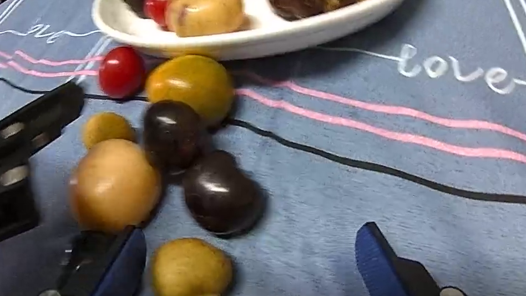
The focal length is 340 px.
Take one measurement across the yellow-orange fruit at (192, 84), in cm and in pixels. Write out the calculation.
True size ≈ 4.3 cm
Edges: (154, 69), (234, 102)
Apparent size = √((234 - 154)² + (102 - 69)²) = 87 px
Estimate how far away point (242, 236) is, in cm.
13.2
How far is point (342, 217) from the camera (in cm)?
12.6
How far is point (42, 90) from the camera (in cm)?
23.5
